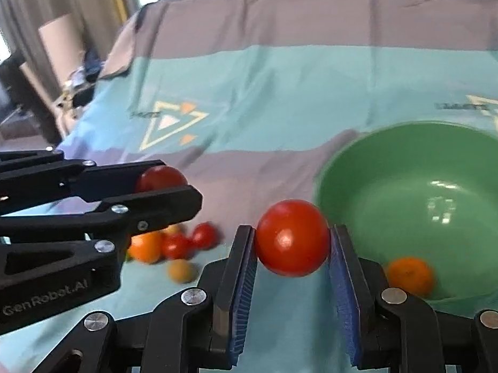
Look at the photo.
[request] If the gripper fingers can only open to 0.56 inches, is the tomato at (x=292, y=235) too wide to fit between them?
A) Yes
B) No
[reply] A) Yes
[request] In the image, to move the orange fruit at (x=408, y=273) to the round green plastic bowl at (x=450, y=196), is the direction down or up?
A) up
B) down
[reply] A) up
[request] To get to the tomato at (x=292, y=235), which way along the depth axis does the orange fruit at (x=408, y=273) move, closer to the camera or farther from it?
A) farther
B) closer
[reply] B) closer
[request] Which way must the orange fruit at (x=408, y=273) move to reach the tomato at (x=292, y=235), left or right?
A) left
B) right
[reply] A) left
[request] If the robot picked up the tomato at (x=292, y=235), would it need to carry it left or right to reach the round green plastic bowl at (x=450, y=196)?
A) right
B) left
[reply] A) right
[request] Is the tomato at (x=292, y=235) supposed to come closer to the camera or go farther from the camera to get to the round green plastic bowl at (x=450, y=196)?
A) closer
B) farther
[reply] B) farther
